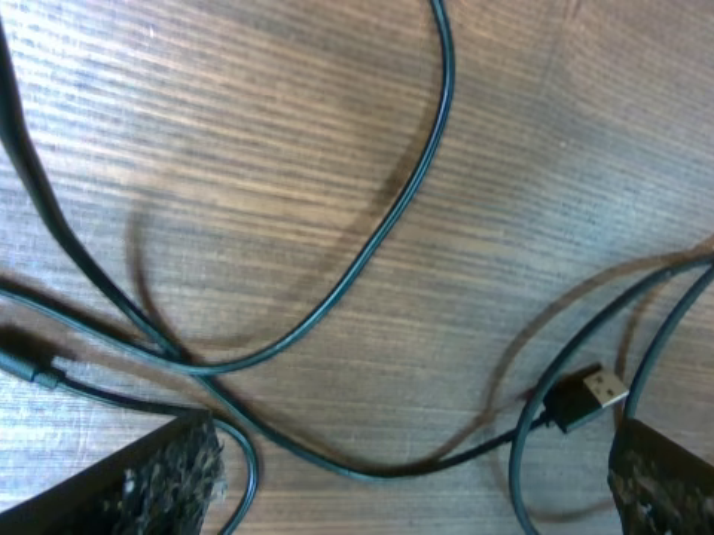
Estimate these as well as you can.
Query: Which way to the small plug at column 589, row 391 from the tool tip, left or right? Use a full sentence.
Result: The small plug at column 589, row 391 lies to the gripper's right.
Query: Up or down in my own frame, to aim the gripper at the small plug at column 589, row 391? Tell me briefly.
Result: It's down in the gripper's frame.
